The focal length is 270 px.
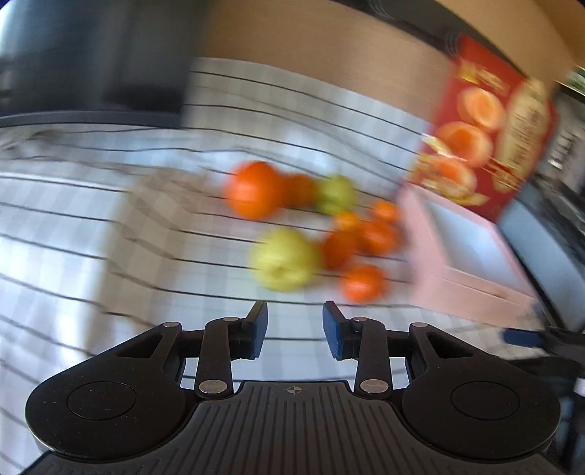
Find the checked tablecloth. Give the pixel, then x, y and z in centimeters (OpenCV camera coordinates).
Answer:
(73,234), at (-20.0, -0.6, 19.1)

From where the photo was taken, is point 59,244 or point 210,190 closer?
point 59,244

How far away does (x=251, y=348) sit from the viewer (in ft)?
0.32

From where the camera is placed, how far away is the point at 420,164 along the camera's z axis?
43.2cm

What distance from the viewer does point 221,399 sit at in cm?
5.6

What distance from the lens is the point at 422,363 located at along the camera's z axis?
70mm

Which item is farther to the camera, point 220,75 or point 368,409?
point 220,75

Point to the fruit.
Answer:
[342,222]

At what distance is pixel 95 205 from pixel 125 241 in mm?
51

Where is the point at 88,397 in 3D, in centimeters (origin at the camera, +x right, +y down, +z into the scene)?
(-5.0, 3.9, 4.5)

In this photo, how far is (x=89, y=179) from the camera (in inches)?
9.09

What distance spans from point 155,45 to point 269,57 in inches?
7.70

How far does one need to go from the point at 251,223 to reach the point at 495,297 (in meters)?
0.32

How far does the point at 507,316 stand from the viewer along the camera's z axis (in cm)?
28.5

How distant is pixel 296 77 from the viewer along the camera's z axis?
383 millimetres

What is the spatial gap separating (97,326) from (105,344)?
17 millimetres

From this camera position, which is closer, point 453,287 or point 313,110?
point 453,287

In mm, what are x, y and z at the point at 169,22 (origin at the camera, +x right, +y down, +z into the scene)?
(-135, -238, 204)

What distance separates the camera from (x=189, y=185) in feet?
1.08
